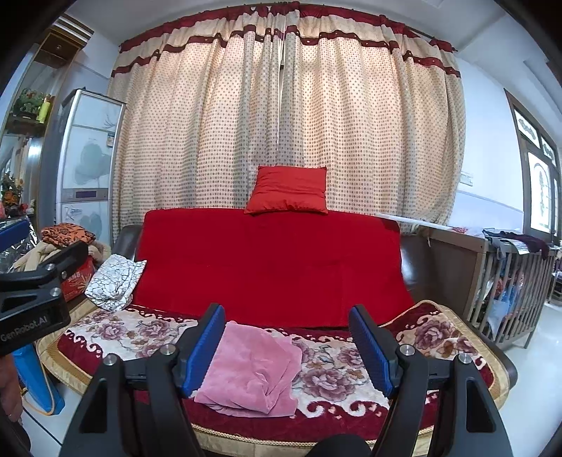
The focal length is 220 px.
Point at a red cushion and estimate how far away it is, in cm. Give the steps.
Location: (288, 190)
Edge pixels: (253, 190), (325, 189)
Apparent size = sqrt((325 - 253)^2 + (190 - 189)^2) = 72 px
Real size ≈ 40.1 cm
Distance = focal length * real size / apparent size = 220 * 40.1 / 72 = 122.5 cm
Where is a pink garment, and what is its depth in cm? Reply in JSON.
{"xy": [251, 369], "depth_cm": 44.6}
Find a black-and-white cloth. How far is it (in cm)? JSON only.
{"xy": [116, 278], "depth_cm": 82.3}
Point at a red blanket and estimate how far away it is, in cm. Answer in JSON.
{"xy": [274, 264], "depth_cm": 96.0}
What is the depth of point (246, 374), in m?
0.43
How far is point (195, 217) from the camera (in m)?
1.08
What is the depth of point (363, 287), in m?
0.89
